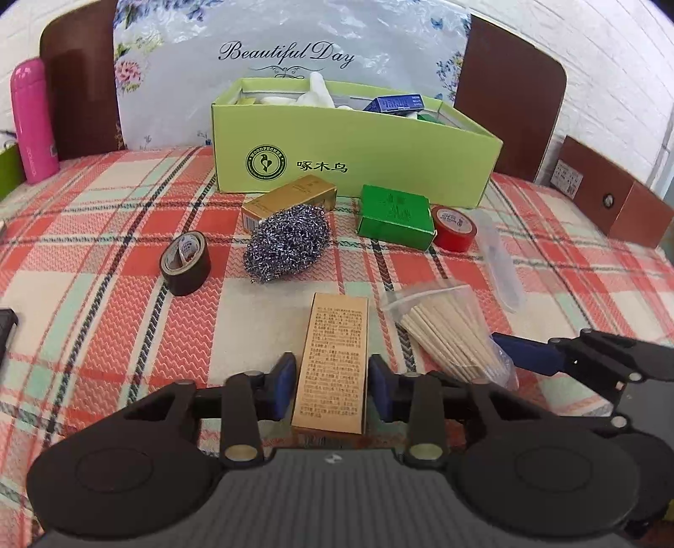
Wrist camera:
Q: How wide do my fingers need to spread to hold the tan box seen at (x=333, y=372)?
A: 3 centimeters
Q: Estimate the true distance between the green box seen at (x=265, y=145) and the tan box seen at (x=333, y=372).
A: ~20 centimeters
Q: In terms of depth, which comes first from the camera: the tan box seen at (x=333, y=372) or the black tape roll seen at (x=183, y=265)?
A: That would be the tan box.
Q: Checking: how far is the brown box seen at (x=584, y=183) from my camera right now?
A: It's about 39 centimeters away.
